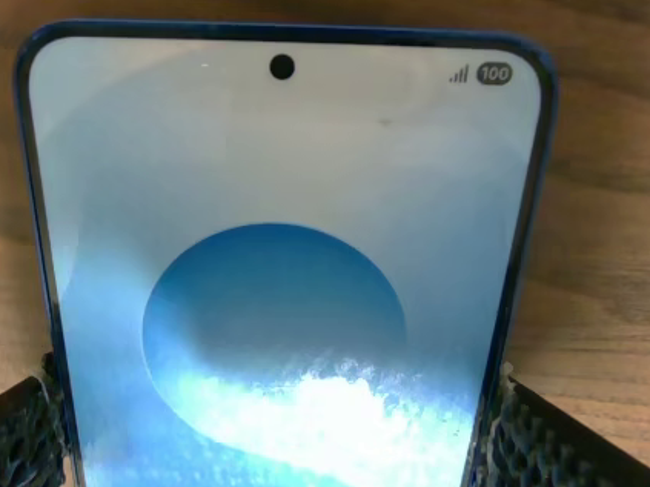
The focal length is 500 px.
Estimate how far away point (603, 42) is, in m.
0.07
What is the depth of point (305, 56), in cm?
6.6
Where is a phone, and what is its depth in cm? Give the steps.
Pixel: (283, 168)
Edge pixels: (42, 261), (521, 261)
Span in the image = 521 - 42 = 479 px
True span ≈ 7.5 cm
Depth = focal length * true span / span in the image = 500 * 7.5 / 479 = 7.8 cm
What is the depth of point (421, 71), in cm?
6.6
